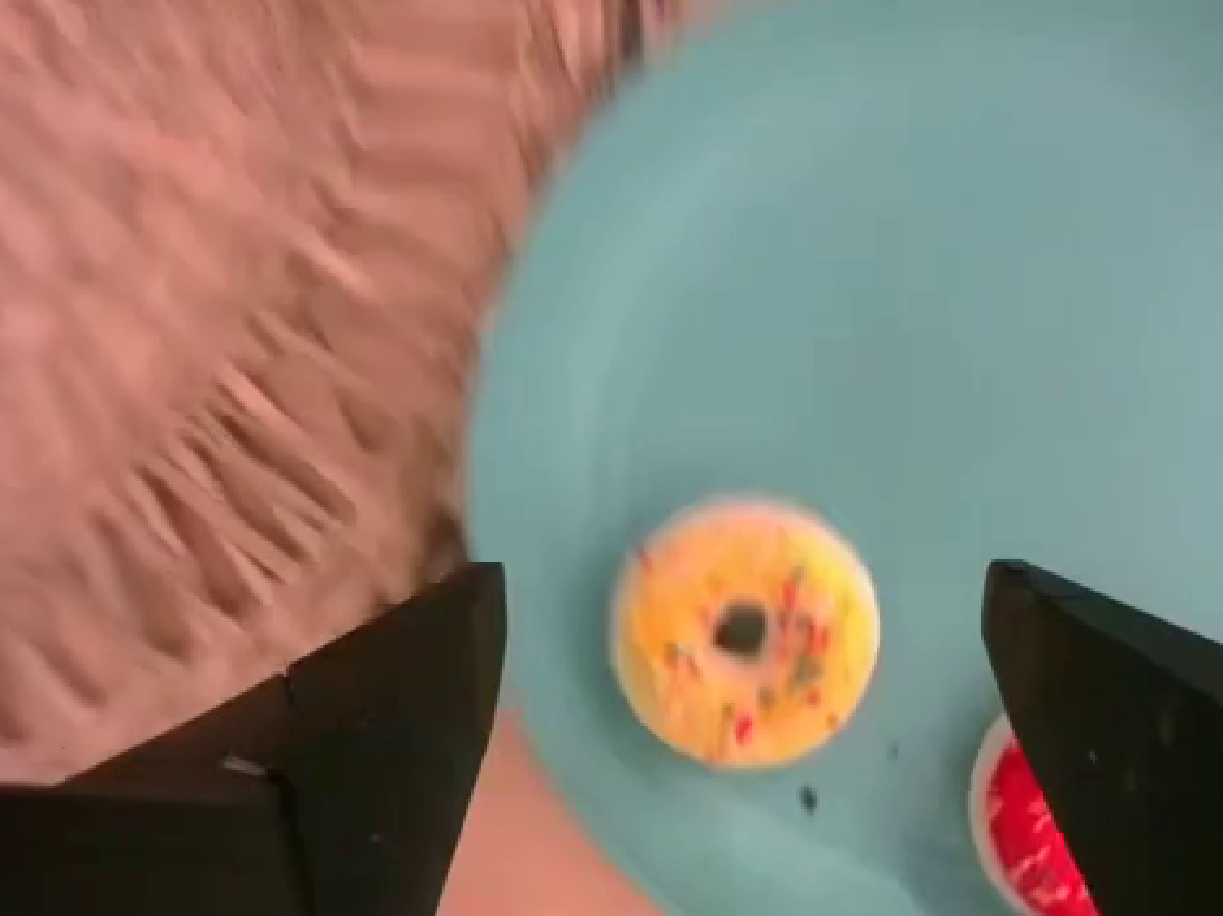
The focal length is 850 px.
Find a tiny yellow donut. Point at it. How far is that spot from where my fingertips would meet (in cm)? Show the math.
Where the fingertips would meet: at (767, 608), depth ~ 10.9 cm
Tiny yellow donut: at (745, 646), depth ~ 15.4 cm
Forward = object depth - fingertip depth = 15.4 - 10.9 = 4.5 cm
Right of the fingertips ~ 0.0 cm
Down from the fingertips ~ 1.5 cm
Straight-line distance = sqrt(forward**2 + right**2 + down**2) = sqrt(4.5**2 + 0.0**2 + 1.5**2) = 4.7 cm
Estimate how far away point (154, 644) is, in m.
0.176
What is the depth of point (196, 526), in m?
0.175
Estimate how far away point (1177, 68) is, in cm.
15.7
